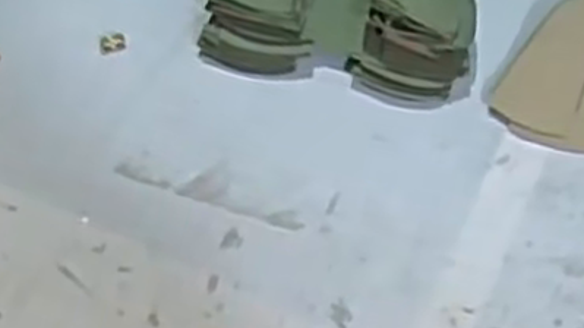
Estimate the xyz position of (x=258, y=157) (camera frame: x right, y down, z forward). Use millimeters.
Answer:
(-21, -4, 665)

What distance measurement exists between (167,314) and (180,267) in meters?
0.03

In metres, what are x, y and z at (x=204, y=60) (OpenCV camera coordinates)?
(-0.058, -0.068, 0.707)

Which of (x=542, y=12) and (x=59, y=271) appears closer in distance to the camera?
(x=59, y=271)

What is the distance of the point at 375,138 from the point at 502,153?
7.9 cm

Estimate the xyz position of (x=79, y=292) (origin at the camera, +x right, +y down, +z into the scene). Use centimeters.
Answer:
(-12.0, 7.2, 62.5)

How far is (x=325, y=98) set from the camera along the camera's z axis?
685 mm

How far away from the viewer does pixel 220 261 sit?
62.9 centimetres

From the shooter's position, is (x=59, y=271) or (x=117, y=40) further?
(x=117, y=40)

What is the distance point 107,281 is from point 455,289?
0.20 m

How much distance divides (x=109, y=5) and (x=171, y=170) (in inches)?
5.71

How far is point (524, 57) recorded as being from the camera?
689 mm

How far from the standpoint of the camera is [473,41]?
685 mm

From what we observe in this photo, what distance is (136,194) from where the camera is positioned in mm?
655

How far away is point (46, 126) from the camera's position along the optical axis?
0.69 metres

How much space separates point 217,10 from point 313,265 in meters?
0.18

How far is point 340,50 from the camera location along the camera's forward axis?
696mm

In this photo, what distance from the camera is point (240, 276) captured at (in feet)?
2.05

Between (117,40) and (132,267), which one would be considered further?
(117,40)

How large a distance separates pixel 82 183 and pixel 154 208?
0.161 feet

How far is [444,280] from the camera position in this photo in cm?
61.8
